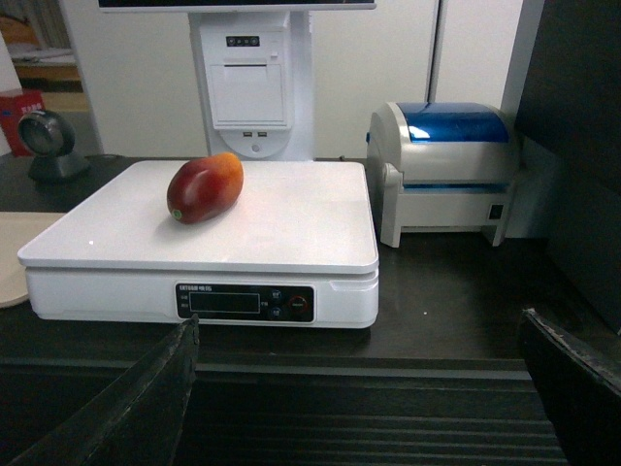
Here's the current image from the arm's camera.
**Report the point-to-point distance between the white receipt printer at (252, 83) and point (76, 216). Round it. Use a full sentence.**
The real-world distance between the white receipt printer at (252, 83) and point (76, 216) is approximately 12 inches.

**Which is closer to where the photo was taken from, the white receipt printer at (252, 83) or point (469, 354)? Use a full sentence.**
Of the white receipt printer at (252, 83) and point (469, 354), the lower depth value goes to point (469, 354).

**I want the one farther from the camera, point (76, 216) or point (234, 116). Use a full sentence.**
In this photo, of point (76, 216) and point (234, 116), the more distant one is point (234, 116).

**Of point (79, 231) and point (401, 180), which lies nearer to the camera? Use a full sentence.**
Between point (401, 180) and point (79, 231), the nearer to the camera turns out to be point (79, 231).

